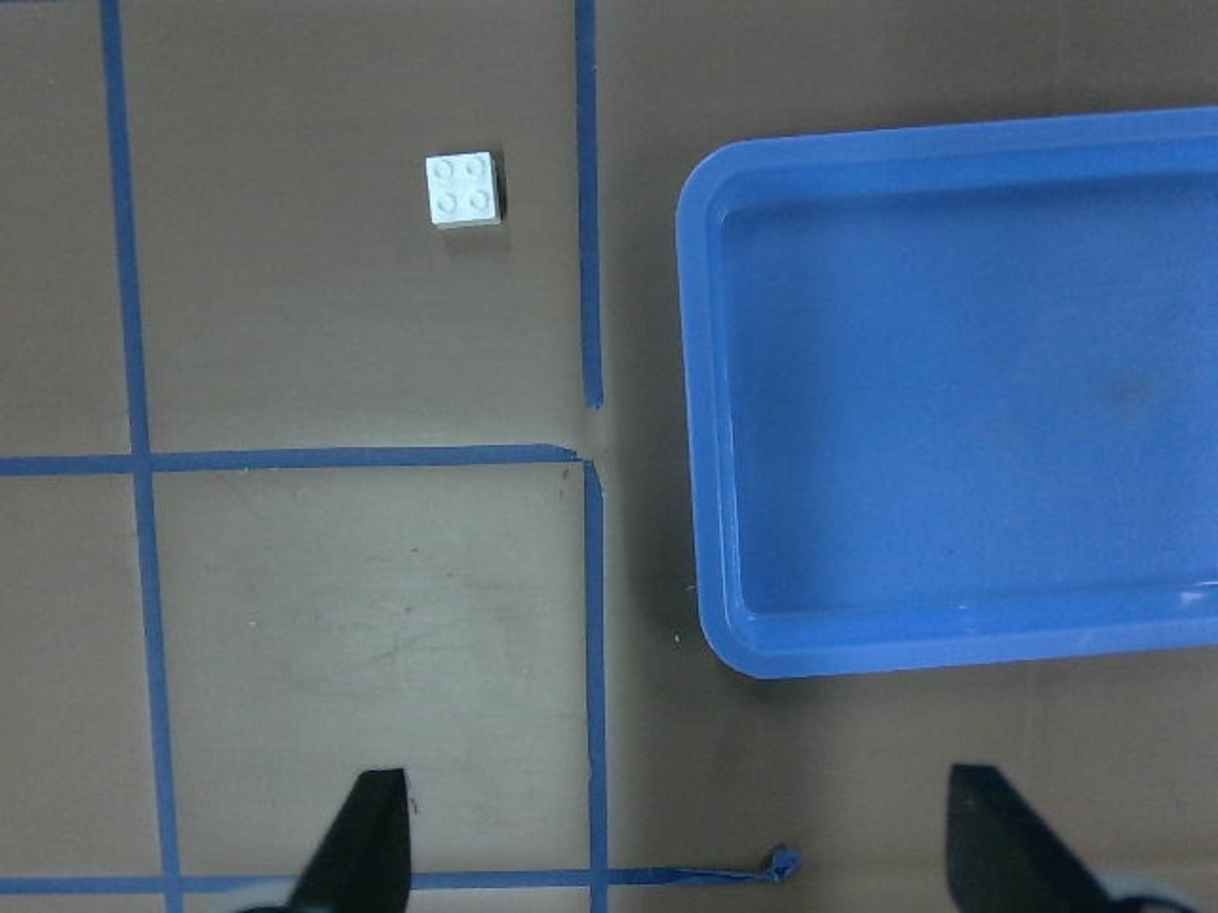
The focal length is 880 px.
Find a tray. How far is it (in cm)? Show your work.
Location: (954, 324)
Endpoints: (944, 126), (977, 663)
Span in the image = √((977 − 944)² + (663 − 126)²) = 538 px
Actual span ≈ 26.6 cm
Depth = focal length × actual span ÷ span in the image = 880 × 26.6 ÷ 538 = 43.5 cm
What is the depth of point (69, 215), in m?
0.46
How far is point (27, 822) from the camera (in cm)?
48.8
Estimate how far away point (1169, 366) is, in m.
0.46
